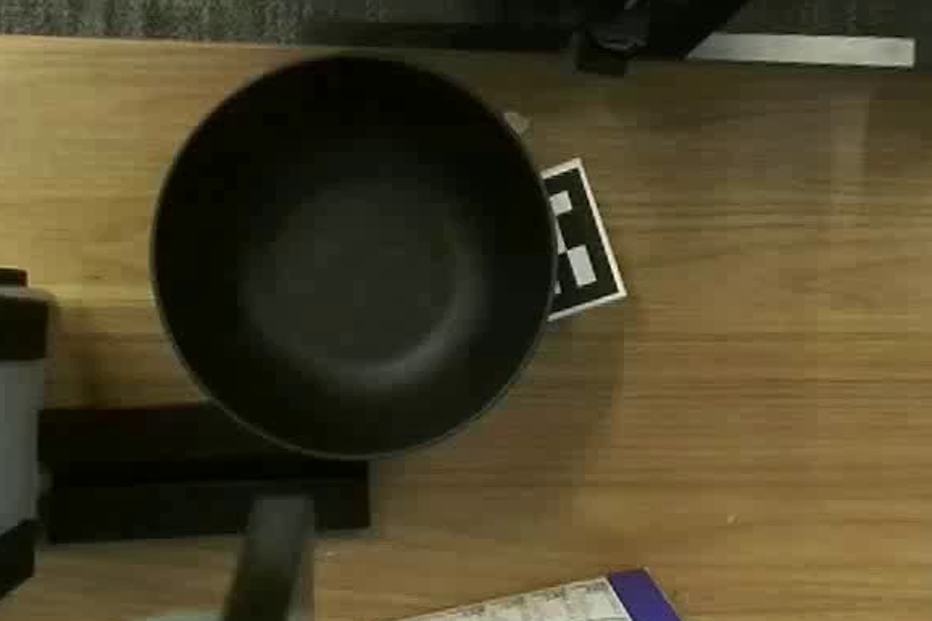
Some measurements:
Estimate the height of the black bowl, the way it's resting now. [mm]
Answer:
56mm
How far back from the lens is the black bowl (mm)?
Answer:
562mm
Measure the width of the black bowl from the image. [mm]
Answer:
173mm
